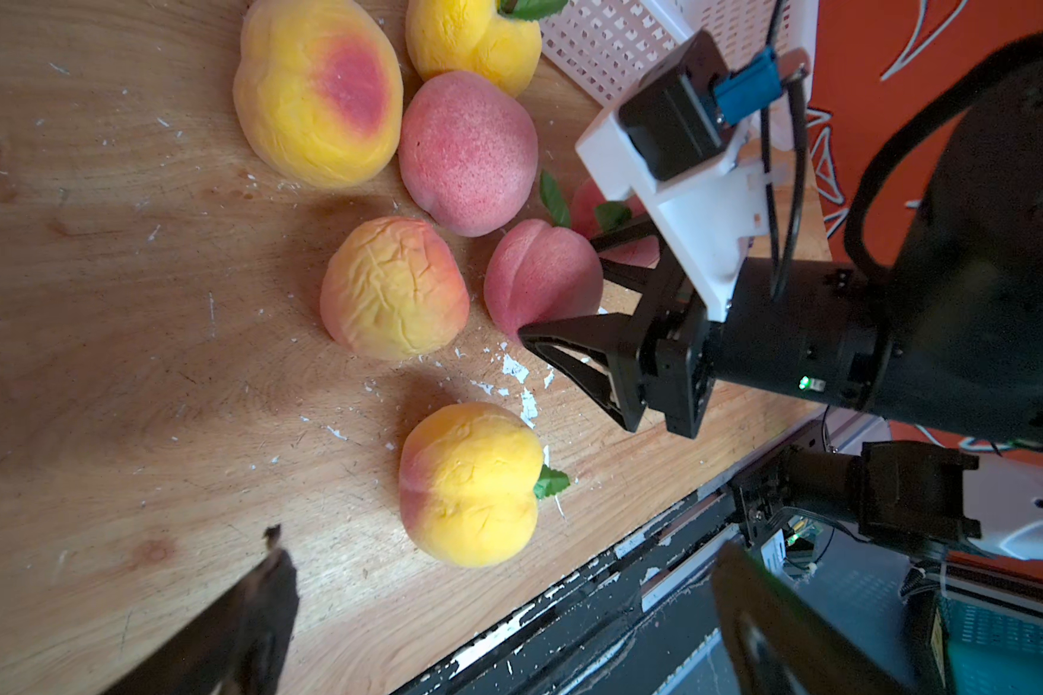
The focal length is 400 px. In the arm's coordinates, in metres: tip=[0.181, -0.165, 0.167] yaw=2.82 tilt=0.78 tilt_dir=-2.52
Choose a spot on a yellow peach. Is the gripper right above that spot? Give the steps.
Yellow peach: at (392, 297)
Where the gripper would land: (356, 473)
Error right in the picture ≈ -0.002 m
Error up in the picture ≈ 0.081 m
Picture right, in the arm's axes = (cos(yaw), sin(yaw)) = (cos(2.82), sin(2.82)) = (-0.949, 0.316)
Picture up, in the arm's axes = (-sin(yaw), cos(yaw)) = (-0.316, -0.949)
Move = error right × picture right + error up × picture up = -0.002 × (-0.949, 0.316) + 0.081 × (-0.316, -0.949) = (-0.024, -0.078) m
New position = tip + move = (0.181, -0.165) + (-0.024, -0.078) = (0.157, -0.243) m
Distance to move = √((-0.024)² + (-0.078)²) = 0.082 m
Lined up (within 0.02 m)? 0.082 ≥ 0.02, so no
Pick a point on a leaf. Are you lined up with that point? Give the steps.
Leaf: at (550, 485)
Where the gripper would land: (356, 473)
Error right in the picture ≈ 0.094 m
Error up in the picture ≈ -0.007 m
Picture right, in the arm's axes = (cos(yaw), sin(yaw)) = (cos(2.82), sin(2.82)) = (-0.949, 0.316)
Picture up, in the arm's axes = (-sin(yaw), cos(yaw)) = (-0.316, -0.949)
Move = error right × picture right + error up × picture up = 0.094 × (-0.949, 0.316) + (-0.007) × (-0.316, -0.949) = (-0.087, 0.036) m
New position = tip + move = (0.181, -0.165) + (-0.087, 0.036) = (0.094, -0.129) m
Distance to move = √((-0.087)² + 0.036²) = 0.094 m
Lined up (within 0.02 m)? 0.094 ≥ 0.02, so no
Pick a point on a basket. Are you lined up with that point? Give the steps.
Basket: at (606, 40)
Where the gripper would land: (356, 473)
Error right in the picture ≈ 0.141 m
Error up in the picture ≈ 0.268 m
Picture right, in the arm's axes = (cos(yaw), sin(yaw)) = (cos(2.82), sin(2.82)) = (-0.949, 0.316)
Picture up, in the arm's axes = (-sin(yaw), cos(yaw)) = (-0.316, -0.949)
Move = error right × picture right + error up × picture up = 0.141 × (-0.949, 0.316) + 0.268 × (-0.316, -0.949) = (-0.218, -0.210) m
New position = tip + move = (0.181, -0.165) + (-0.218, -0.210) = (-0.037, -0.375) m
Distance to move = √((-0.218)² + (-0.210)²) = 0.303 m
Lined up (within 0.02 m)? 0.303 ≥ 0.02, so no
